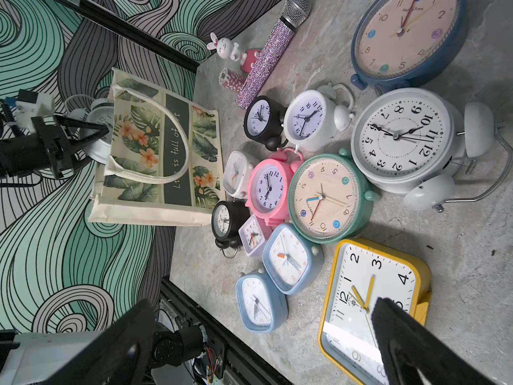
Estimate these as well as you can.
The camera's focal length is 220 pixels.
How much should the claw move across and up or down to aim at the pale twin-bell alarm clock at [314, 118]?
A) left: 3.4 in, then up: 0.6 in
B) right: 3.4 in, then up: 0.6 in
B)
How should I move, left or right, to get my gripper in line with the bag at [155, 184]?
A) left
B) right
A)
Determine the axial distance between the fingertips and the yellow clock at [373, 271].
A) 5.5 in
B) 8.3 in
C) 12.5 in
A)
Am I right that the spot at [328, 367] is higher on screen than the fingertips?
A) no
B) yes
A)
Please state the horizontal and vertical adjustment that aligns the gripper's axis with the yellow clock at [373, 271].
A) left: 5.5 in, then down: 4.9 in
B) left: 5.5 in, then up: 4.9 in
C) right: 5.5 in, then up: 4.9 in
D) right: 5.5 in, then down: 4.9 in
D)
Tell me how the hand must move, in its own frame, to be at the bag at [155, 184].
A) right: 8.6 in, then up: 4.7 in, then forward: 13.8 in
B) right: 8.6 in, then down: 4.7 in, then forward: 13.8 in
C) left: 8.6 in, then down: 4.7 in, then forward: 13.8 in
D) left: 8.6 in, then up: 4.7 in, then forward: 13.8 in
C)
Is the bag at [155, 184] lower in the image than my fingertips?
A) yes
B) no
B)
